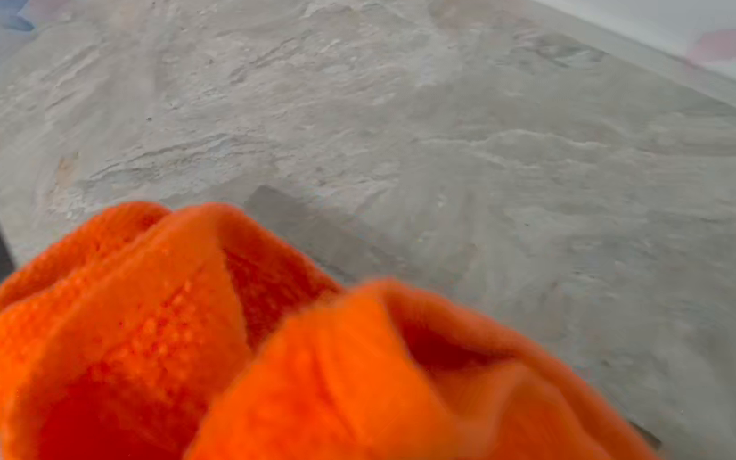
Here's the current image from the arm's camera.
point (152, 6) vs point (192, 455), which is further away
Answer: Point (152, 6)
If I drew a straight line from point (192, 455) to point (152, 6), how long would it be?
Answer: 0.655 metres
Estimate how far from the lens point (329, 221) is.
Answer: 0.491 metres
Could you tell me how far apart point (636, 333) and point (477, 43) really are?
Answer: 0.266 metres
